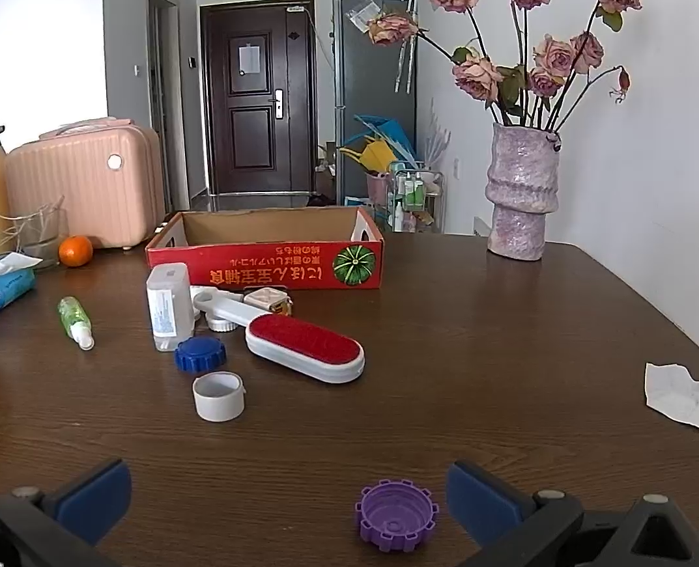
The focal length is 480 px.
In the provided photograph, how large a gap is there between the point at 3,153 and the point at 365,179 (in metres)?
2.68

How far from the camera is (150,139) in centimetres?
85.9

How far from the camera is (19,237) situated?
75.7cm

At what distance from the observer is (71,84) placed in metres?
2.62

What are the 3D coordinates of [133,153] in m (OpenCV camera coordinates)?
(-0.380, -0.246, 0.795)

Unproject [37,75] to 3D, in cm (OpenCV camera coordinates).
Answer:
(-201.8, -150.3, 256.4)

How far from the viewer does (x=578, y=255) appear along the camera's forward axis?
35.84 inches

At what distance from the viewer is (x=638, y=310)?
670 mm

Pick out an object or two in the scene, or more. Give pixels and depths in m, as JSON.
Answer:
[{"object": "purple cap", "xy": [398, 514], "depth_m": 0.297}, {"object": "white bottle", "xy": [169, 306], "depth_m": 0.494}, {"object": "red-faced lint brush", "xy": [305, 355], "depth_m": 0.466}, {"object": "red cardboard box", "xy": [263, 267], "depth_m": 0.663}, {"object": "green spray bottle", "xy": [75, 322], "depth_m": 0.516}, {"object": "blue cap", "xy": [201, 353], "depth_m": 0.481}]

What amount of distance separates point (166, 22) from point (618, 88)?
169.28 inches

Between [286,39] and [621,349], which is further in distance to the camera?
[286,39]

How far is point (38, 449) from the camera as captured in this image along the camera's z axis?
342 millimetres

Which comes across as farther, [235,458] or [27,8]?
[27,8]

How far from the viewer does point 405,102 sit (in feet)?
10.64

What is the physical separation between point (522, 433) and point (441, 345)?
16.6cm

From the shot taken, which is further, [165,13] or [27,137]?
[165,13]

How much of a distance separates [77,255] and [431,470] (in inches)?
28.27

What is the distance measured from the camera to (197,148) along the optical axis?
469.9 cm
